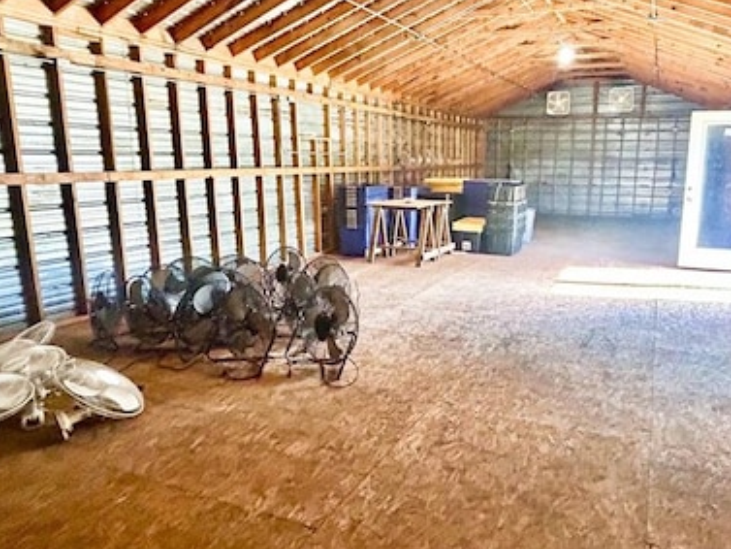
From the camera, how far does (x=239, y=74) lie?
7.15 m

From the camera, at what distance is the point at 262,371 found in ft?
13.8

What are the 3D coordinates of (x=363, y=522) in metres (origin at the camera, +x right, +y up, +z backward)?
(0.01, -1.07, -2.40)

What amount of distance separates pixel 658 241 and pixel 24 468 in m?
10.4

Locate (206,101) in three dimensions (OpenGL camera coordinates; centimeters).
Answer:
(-178, 200, -670)

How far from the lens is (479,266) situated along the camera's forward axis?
26.0 feet

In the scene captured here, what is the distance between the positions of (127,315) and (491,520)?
141 inches

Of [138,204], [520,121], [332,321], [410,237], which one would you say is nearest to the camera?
[332,321]

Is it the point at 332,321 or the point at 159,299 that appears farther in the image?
the point at 159,299

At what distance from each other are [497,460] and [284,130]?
627cm

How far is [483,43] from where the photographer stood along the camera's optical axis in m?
9.33

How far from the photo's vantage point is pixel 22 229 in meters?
5.18

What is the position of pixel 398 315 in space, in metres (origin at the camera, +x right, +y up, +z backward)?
(0.37, -0.41, -5.58)

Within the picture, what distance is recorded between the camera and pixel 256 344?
471cm

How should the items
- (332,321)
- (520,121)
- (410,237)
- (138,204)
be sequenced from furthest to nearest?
(520,121) > (410,237) > (138,204) > (332,321)

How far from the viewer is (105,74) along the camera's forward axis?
18.6ft

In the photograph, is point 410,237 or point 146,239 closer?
point 146,239

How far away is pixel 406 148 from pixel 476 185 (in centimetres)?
253

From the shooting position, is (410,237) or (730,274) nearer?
(730,274)

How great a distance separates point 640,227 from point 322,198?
308 inches

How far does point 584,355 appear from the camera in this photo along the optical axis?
13.7 feet

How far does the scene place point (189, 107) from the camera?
6.58m

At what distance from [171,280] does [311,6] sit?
12.3 ft
